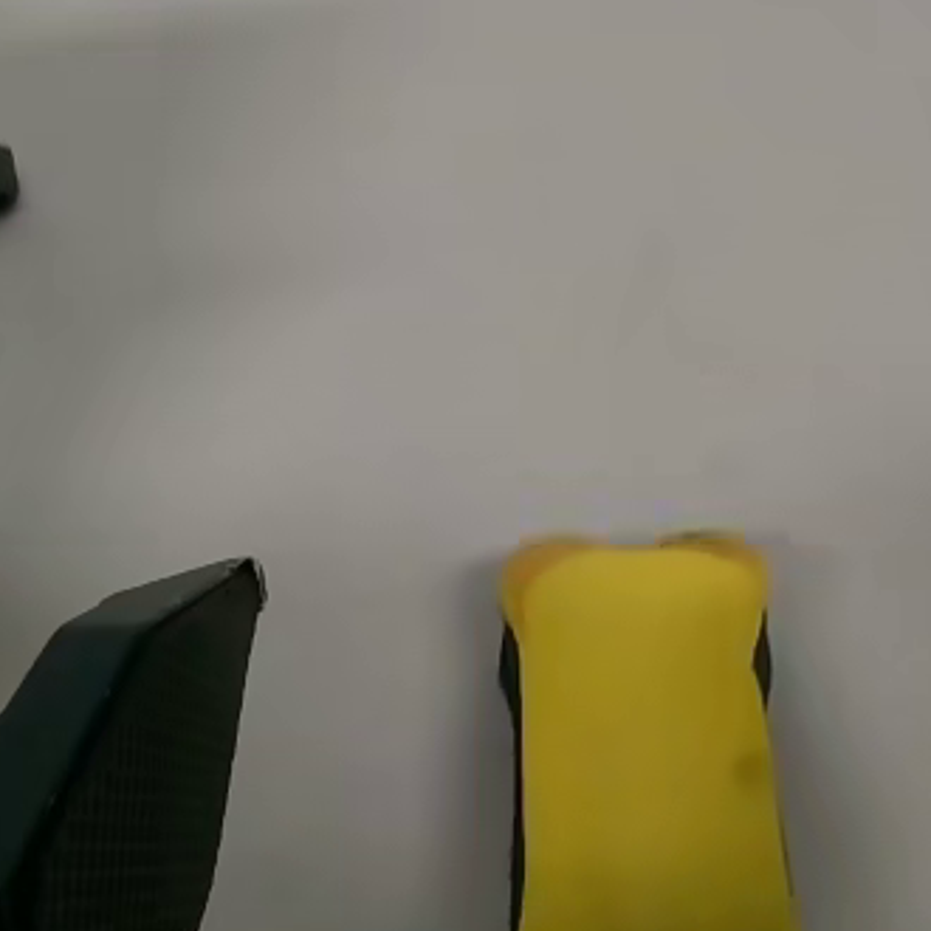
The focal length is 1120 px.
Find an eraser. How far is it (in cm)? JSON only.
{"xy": [658, 816], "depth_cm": 13.4}
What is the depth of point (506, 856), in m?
0.151
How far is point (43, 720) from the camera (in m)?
0.069
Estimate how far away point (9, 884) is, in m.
0.059
